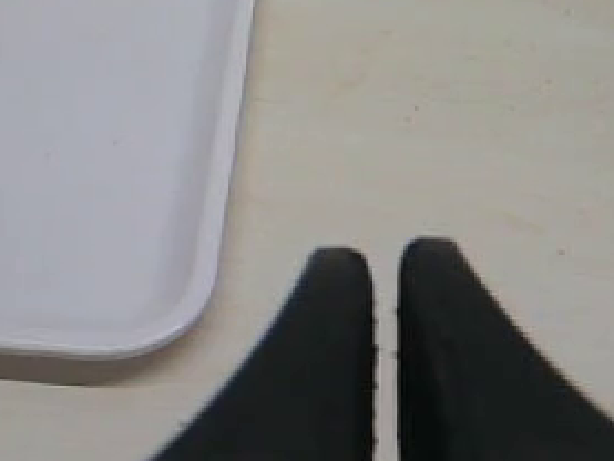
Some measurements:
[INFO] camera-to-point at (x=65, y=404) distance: 32 centimeters.
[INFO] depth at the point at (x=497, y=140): 42 centimeters.
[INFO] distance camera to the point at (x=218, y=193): 37 centimeters.
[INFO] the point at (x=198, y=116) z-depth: 40 centimeters.
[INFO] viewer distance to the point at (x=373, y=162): 40 centimeters.
